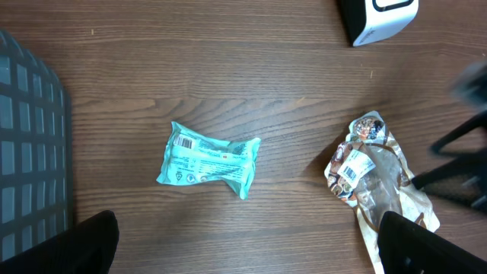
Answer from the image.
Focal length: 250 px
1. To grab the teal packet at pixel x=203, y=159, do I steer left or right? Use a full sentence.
For alignment with the teal packet at pixel x=203, y=159, the direction of travel is left.
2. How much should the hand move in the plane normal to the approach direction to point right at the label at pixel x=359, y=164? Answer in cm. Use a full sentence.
The sideways and vertical offset from the gripper's axis to the label at pixel x=359, y=164 is 16.3 centimetres to the right and 11.6 centimetres down.
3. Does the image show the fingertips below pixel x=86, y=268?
No.
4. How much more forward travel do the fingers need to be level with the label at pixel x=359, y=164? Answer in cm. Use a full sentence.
The axial distance from the jaws to the label at pixel x=359, y=164 is 22.7 centimetres.
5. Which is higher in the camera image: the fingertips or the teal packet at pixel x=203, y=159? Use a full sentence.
In the camera image, the teal packet at pixel x=203, y=159 appears higher than the fingertips.
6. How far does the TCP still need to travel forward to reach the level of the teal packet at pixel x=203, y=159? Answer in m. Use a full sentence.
Looking down the gripper's axis, the fingertips are behind the teal packet at pixel x=203, y=159 by 0.210 metres.
